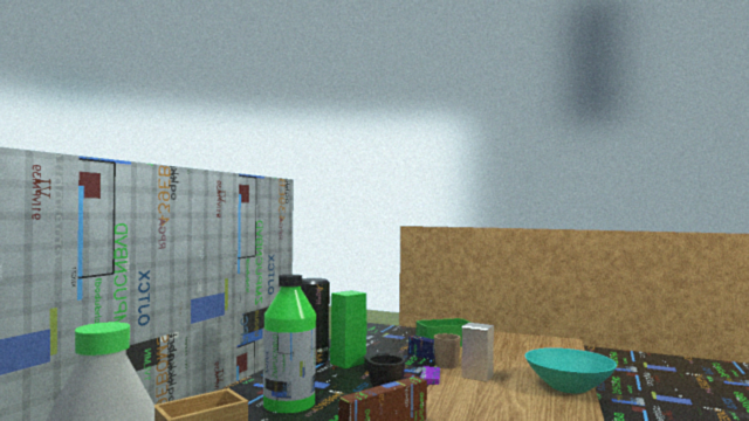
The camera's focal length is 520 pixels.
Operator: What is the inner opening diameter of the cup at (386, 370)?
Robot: Approximately 2 in.
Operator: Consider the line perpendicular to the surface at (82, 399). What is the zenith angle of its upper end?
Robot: Approximately 64 degrees.
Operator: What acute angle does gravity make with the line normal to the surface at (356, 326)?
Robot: Approximately 90 degrees.
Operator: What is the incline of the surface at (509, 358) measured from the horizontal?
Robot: Approximately 0 degrees.
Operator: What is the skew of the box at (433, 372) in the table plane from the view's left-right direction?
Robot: Approximately 81 degrees.
